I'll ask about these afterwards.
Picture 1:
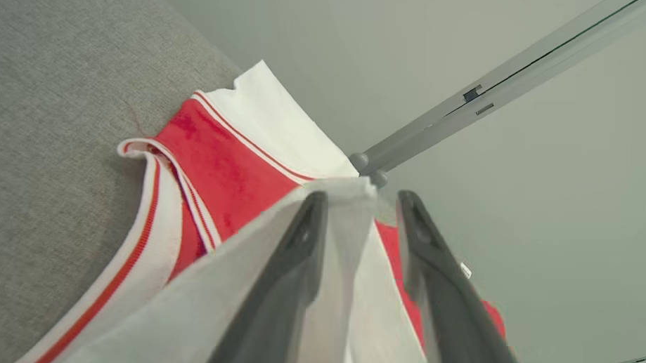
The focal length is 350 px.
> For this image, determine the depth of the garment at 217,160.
approx. 8.6 inches
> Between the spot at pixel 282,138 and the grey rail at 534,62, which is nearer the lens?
the spot at pixel 282,138
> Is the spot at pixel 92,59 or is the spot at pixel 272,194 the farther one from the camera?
the spot at pixel 272,194
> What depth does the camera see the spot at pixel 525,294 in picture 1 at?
approx. 37.7 inches
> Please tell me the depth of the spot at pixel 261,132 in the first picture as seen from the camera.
approx. 10.8 inches
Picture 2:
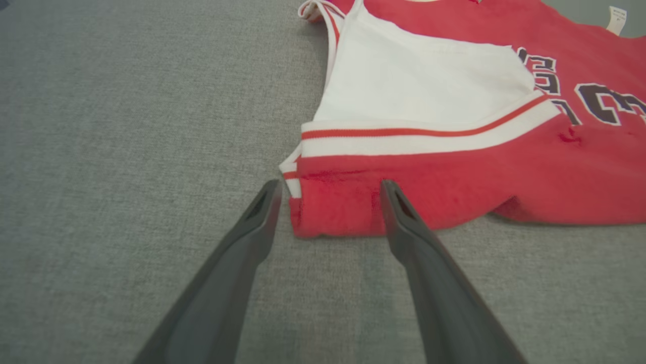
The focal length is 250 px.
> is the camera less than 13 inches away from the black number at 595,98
yes
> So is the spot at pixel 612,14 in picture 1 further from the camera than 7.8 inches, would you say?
yes
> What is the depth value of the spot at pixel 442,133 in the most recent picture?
approx. 5.1 inches
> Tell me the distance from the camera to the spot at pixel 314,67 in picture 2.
approx. 6.6 inches
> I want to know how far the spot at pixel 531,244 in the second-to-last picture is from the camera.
approx. 32.5 inches
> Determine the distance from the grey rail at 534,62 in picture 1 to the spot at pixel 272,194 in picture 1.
approx. 21.4 inches
